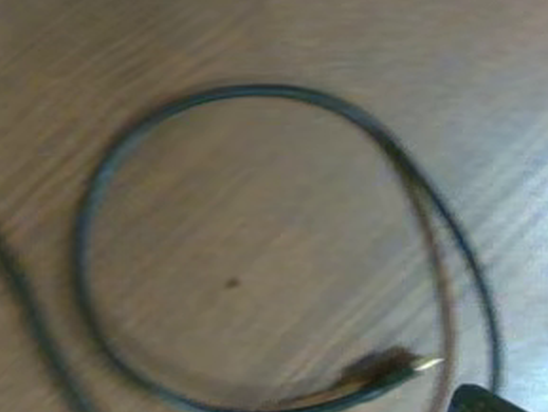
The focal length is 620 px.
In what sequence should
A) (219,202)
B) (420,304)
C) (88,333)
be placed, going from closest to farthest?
(88,333)
(219,202)
(420,304)

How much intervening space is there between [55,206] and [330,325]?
142 mm

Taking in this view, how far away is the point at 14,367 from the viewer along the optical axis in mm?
261

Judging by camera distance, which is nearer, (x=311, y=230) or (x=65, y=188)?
(x=65, y=188)

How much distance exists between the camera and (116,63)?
29.1 centimetres

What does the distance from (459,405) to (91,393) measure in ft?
0.684

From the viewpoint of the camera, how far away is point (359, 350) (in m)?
0.308

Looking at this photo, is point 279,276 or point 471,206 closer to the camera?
point 279,276

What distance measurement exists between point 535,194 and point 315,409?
16.0cm

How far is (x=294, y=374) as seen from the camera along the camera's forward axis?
29.7cm

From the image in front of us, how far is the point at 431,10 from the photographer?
342mm

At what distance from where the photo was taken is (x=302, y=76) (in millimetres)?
317

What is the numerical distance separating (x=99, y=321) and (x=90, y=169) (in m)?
0.071

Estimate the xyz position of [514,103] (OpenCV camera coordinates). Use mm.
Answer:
(123, -54, 349)

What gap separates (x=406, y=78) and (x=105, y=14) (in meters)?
0.157

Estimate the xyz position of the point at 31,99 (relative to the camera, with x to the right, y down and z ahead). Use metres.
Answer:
(-0.115, -0.051, 0.277)

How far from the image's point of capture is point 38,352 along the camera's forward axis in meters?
0.265

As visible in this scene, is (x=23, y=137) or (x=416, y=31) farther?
(x=416, y=31)

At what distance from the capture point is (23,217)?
0.270 meters

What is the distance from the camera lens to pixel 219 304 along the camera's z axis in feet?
0.955

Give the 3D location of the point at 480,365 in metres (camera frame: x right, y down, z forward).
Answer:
(0.098, 0.078, 0.324)

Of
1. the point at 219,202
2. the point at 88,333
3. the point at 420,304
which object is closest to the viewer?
the point at 88,333

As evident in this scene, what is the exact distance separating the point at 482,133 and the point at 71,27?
216mm
